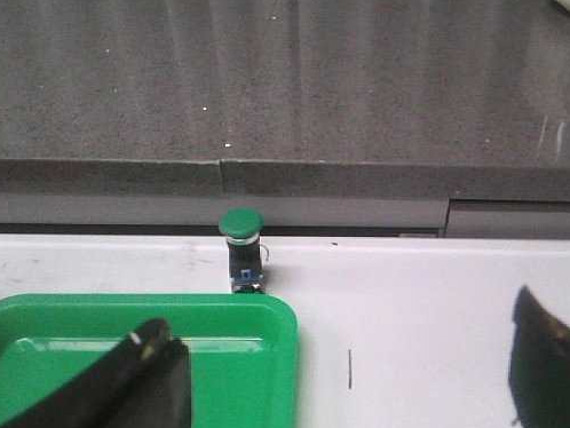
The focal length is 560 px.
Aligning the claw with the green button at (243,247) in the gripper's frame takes 8.5 centimeters left and 13.9 centimeters down.
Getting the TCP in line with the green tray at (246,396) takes 7.2 centimeters left and 22.0 centimeters down.
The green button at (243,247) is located 38.2 centimeters from the end effector's fingertips.
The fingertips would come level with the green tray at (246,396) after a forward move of 25.3 centimeters.
